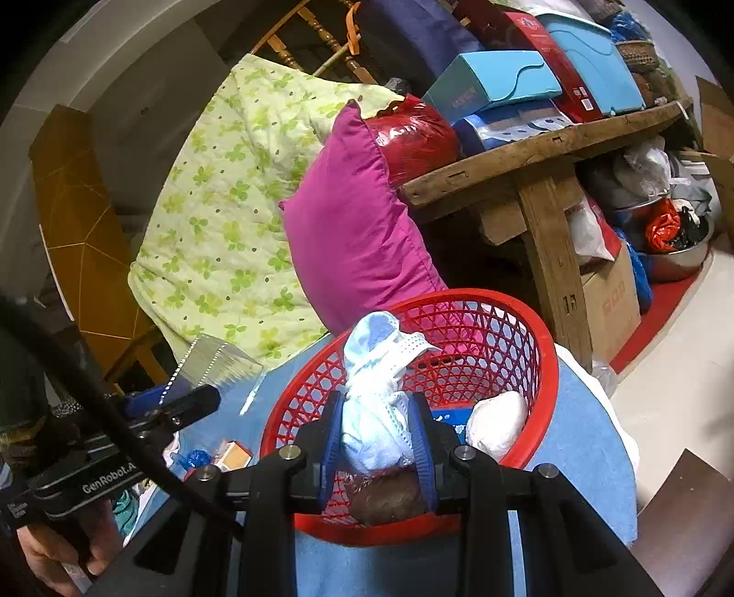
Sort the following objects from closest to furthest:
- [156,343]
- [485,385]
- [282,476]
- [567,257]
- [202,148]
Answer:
[282,476]
[485,385]
[567,257]
[202,148]
[156,343]

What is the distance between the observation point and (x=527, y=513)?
0.198 feet

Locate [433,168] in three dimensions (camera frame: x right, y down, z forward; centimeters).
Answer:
(10.1, -25.2, 40.1)

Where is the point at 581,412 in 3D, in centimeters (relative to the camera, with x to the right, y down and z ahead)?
(21.6, 9.0, 22.0)

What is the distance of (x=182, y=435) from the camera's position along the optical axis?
29.24 inches

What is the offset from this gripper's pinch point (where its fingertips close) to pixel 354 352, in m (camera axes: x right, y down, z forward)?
(-0.009, -0.023, 0.003)

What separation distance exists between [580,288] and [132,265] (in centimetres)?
180.0

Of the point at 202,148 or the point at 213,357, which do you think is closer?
the point at 213,357

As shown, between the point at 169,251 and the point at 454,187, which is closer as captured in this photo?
the point at 454,187

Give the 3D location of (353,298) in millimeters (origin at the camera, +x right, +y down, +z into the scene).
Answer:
(-25, -36, 390)

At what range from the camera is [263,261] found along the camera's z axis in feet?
3.591

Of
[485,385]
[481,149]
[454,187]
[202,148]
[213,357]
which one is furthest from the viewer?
[202,148]

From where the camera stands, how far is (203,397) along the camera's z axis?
0.501ft

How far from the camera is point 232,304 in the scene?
3.601ft

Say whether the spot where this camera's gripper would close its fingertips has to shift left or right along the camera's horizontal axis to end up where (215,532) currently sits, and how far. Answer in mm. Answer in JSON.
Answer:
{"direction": "left", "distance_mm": 41}

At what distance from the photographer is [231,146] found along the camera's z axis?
969mm

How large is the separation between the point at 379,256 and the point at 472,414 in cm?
21.1

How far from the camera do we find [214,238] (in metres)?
1.061

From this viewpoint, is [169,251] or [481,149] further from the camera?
[169,251]

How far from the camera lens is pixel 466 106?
1.255 feet

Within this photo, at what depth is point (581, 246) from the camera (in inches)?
18.98

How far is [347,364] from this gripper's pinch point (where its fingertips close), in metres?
0.021

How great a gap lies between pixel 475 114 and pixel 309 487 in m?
0.564

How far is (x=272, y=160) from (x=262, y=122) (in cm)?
22.8

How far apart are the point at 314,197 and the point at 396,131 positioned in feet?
0.565

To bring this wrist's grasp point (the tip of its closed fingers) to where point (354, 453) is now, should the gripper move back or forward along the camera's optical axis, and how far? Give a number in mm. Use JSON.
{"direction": "back", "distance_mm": 25}

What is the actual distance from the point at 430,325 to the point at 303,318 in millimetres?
797
